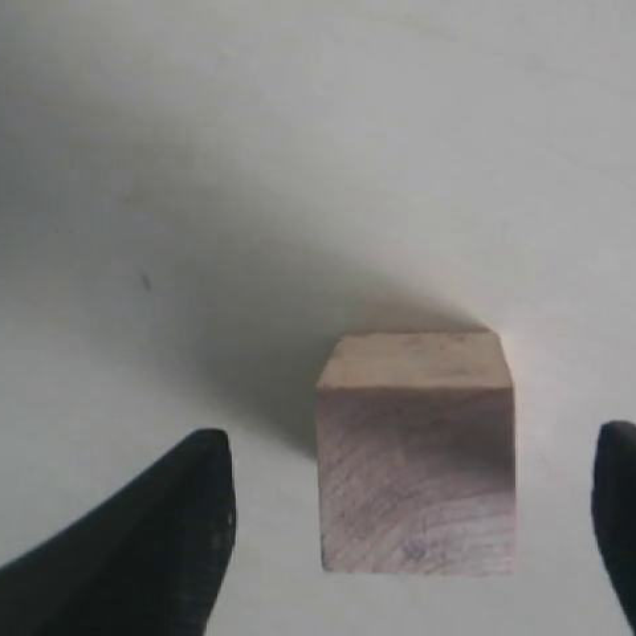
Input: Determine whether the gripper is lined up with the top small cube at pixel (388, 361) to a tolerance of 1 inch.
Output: yes
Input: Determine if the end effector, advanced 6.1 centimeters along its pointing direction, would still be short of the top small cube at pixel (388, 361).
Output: no
